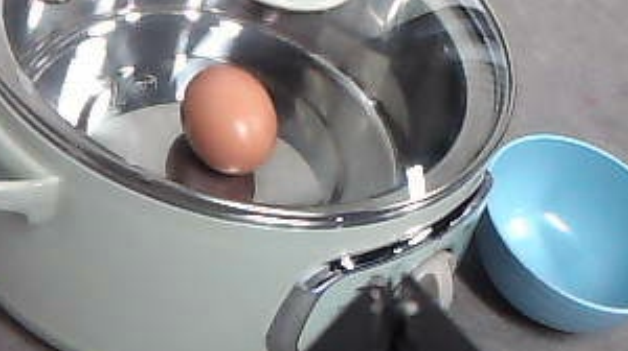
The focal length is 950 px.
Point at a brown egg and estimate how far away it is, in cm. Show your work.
Position in the image: (231, 120)
Opposite edges: (229, 65), (229, 172)
Apparent span = 172 - 65 = 107 px
Physical span ≈ 5.0 cm
Depth = focal length * physical span / apparent span = 950 * 5.0 / 107 = 44.4 cm
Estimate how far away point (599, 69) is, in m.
0.714
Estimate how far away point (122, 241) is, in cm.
34.0
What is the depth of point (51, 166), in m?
0.331
